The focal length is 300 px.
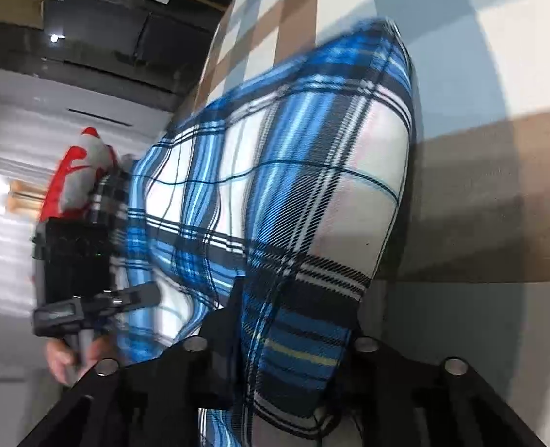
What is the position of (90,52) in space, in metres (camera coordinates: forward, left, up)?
(1.546, 1.306, 1.172)

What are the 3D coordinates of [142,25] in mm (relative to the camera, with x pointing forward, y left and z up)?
(1346, 786, 1142)

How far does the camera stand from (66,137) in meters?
1.974

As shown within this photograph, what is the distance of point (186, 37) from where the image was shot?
4.821ft

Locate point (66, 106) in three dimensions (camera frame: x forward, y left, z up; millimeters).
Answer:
(1897, 1736, 940)

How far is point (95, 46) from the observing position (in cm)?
147.8

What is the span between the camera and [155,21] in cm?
131.2

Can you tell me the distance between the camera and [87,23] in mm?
1238

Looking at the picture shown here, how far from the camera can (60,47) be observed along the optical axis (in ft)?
4.648

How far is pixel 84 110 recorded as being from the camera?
1989 mm

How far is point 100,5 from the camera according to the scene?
1.113 m

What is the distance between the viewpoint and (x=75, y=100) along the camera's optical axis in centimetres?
192.0
